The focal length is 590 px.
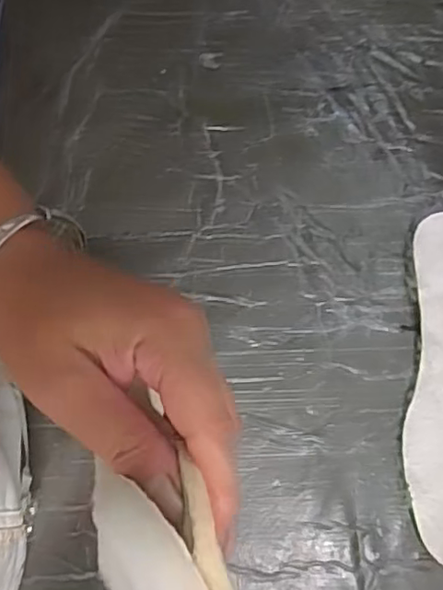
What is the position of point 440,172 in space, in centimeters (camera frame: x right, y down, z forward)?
(20.7, -11.7, 56.3)

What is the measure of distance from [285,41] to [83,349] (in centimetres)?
48.5

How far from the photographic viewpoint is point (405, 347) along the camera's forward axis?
1.730ft

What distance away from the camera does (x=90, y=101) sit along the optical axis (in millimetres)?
568

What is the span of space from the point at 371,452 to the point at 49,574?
0.900 feet

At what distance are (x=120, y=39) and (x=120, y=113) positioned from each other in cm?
8.5

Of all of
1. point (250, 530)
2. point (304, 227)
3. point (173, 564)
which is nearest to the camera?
point (173, 564)

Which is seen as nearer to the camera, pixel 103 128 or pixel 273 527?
pixel 273 527

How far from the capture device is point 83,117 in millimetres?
566

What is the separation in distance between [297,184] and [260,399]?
202 mm

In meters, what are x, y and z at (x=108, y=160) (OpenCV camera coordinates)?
(-0.109, -0.130, 0.558)

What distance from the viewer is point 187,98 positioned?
0.57m

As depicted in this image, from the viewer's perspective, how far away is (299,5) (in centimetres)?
60.2

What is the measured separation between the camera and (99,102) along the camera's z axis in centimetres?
56.8

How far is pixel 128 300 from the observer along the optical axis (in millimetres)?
215

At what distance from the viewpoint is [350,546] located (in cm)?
49.0

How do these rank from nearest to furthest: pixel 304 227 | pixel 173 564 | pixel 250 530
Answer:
pixel 173 564 → pixel 250 530 → pixel 304 227

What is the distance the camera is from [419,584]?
0.48 m

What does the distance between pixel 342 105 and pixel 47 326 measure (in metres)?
0.45

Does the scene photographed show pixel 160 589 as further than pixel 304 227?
No

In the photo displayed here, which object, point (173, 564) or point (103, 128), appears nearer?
point (173, 564)

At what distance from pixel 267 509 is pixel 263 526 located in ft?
0.04

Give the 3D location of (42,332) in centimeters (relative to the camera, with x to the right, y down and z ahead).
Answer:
(-6.4, 1.3, 21.1)
